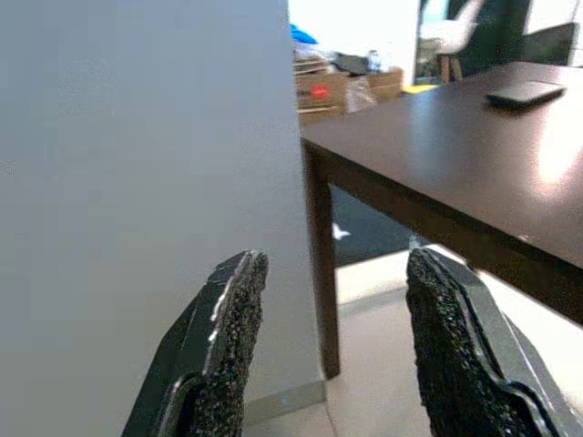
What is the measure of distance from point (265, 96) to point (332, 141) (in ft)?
0.429

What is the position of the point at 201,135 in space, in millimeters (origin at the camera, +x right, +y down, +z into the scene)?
(-132, -123, 553)

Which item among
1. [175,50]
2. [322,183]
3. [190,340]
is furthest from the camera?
[322,183]

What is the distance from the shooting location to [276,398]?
916 millimetres

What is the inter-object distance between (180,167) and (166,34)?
0.598ft

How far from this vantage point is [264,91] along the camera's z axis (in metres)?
0.542

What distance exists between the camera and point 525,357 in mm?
67

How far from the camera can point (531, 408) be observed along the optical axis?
2.40 inches

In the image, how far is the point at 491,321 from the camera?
0.074 meters

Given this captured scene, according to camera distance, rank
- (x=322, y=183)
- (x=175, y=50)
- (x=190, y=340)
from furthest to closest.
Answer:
(x=322, y=183), (x=175, y=50), (x=190, y=340)

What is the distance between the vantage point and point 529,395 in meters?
0.062

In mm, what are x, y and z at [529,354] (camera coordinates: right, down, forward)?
(43, 25, 68)

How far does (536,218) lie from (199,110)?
43.4 centimetres

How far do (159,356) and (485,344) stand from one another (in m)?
0.063

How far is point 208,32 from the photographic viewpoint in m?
0.484

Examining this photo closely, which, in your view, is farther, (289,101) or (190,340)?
(289,101)

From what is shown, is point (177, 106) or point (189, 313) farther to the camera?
point (177, 106)

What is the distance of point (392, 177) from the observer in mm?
476

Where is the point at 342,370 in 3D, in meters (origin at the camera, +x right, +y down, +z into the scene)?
(0.140, 0.418, 1.037)

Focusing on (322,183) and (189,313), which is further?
(322,183)

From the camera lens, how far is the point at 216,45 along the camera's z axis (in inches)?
19.48

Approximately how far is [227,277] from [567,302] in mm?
350
